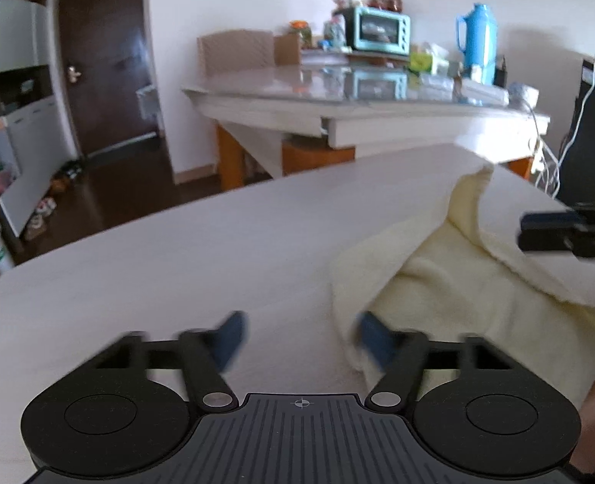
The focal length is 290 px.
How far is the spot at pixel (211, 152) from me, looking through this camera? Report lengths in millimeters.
That's 1748 millimeters.
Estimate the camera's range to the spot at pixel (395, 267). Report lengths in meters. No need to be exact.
Close to 0.21 meters.
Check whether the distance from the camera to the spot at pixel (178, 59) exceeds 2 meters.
No
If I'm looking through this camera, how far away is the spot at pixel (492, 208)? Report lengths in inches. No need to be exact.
12 inches or so.
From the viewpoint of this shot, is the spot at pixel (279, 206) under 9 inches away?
No
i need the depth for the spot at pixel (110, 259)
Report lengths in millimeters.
The spot at pixel (110, 259) sits about 240 millimeters away.
